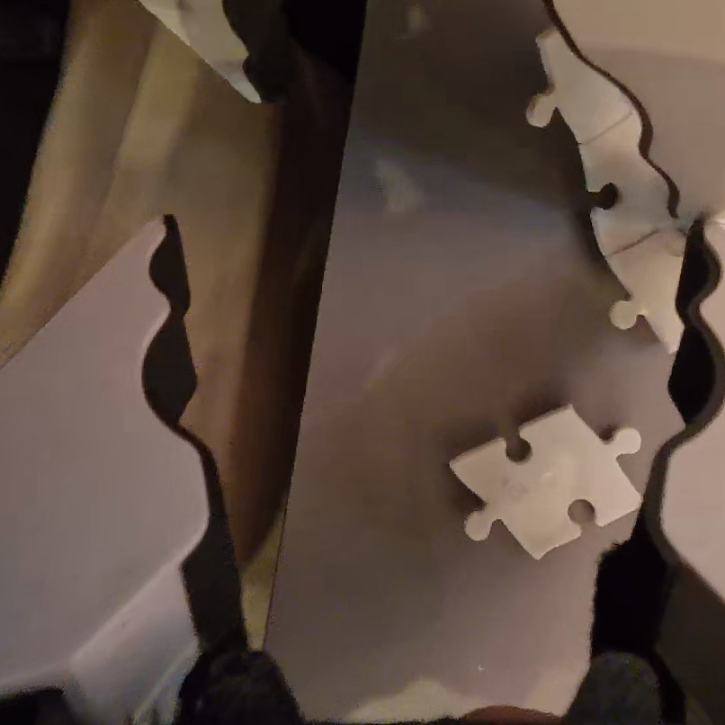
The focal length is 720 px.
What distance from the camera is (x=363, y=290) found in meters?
0.153

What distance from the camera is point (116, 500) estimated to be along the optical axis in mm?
79

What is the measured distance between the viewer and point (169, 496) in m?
0.079

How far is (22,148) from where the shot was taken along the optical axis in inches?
5.95

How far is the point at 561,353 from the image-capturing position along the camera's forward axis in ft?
0.495
